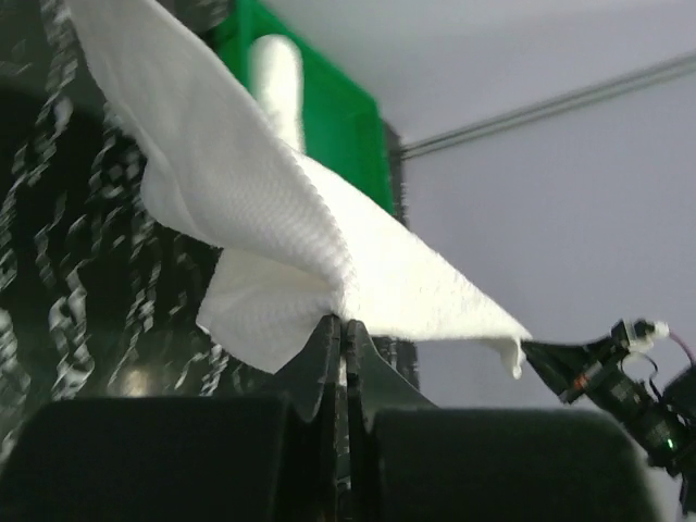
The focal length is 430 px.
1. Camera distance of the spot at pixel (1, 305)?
~32.3 centimeters.
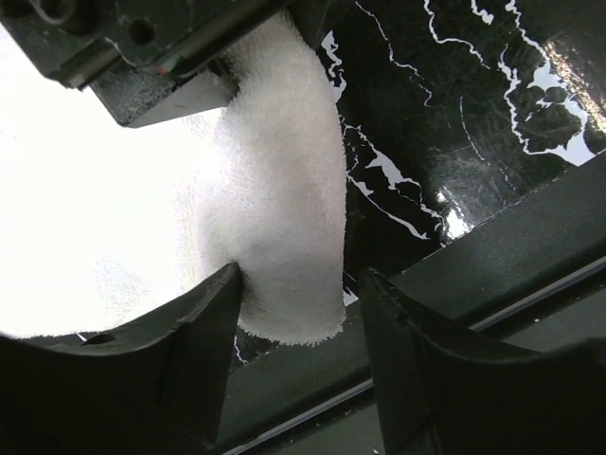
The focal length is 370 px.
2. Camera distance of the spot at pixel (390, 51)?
~14.6 centimeters.
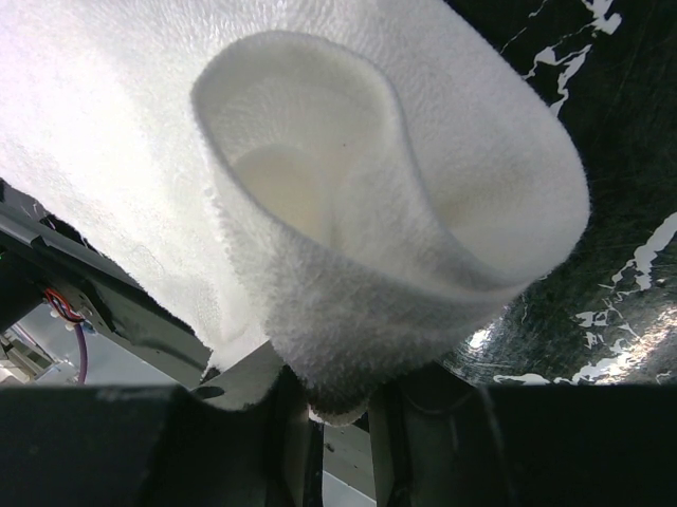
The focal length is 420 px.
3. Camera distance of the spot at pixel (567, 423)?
~3.3 centimeters.
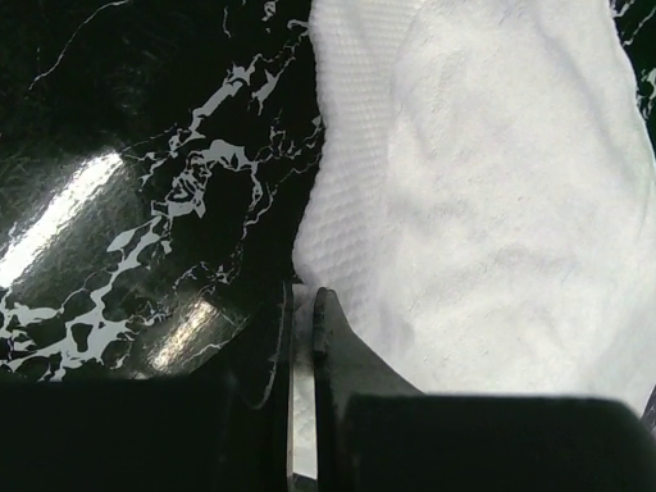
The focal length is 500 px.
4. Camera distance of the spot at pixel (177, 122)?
~23.6 centimeters.
